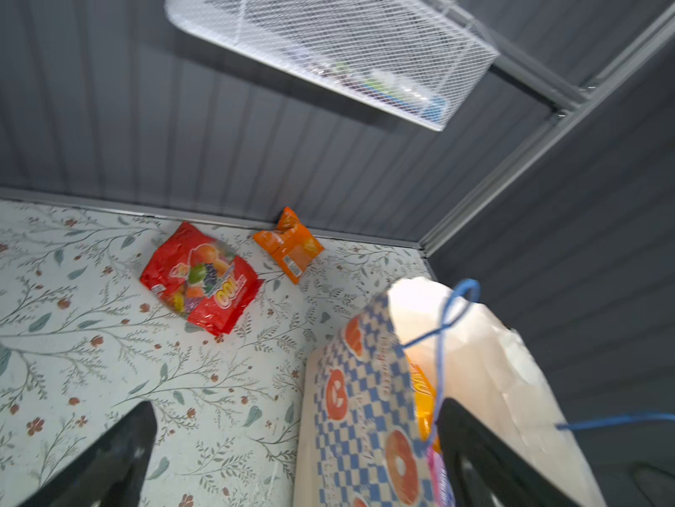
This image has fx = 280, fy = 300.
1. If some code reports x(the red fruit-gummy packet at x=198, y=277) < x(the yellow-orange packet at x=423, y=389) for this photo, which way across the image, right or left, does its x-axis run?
Right.
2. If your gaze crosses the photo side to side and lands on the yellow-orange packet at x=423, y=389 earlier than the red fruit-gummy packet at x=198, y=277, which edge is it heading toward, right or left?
Left.
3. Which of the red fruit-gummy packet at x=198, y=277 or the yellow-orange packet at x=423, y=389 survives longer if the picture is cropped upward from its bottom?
The red fruit-gummy packet.
